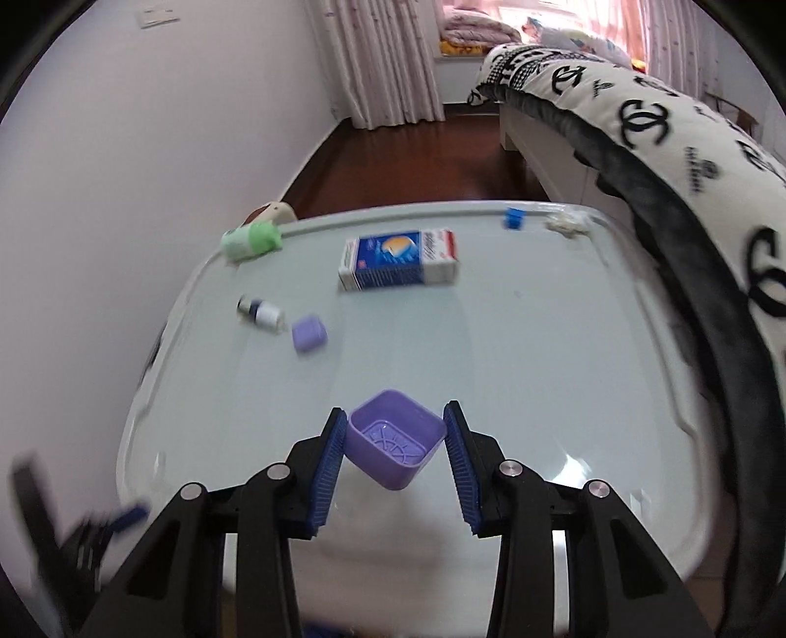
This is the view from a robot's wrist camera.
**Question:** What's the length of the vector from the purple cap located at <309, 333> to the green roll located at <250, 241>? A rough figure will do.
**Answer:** Best guess: 7 in.

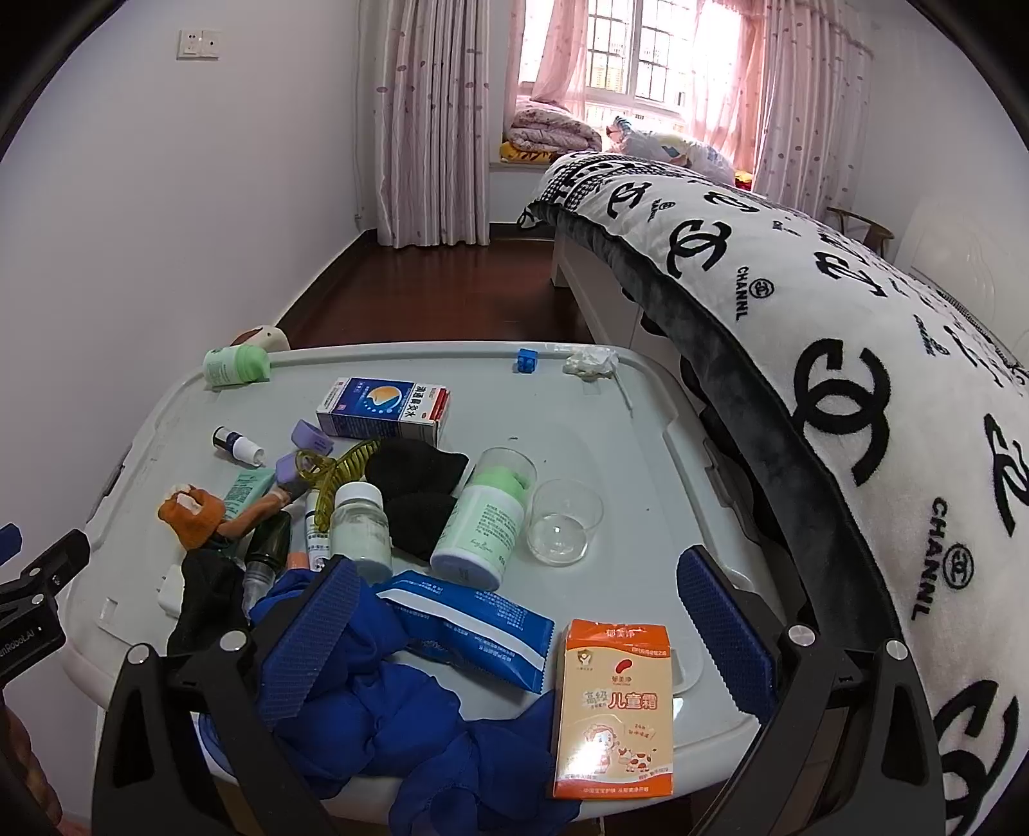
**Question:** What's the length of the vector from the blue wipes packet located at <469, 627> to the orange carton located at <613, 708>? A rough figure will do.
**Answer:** Best guess: 4 in.

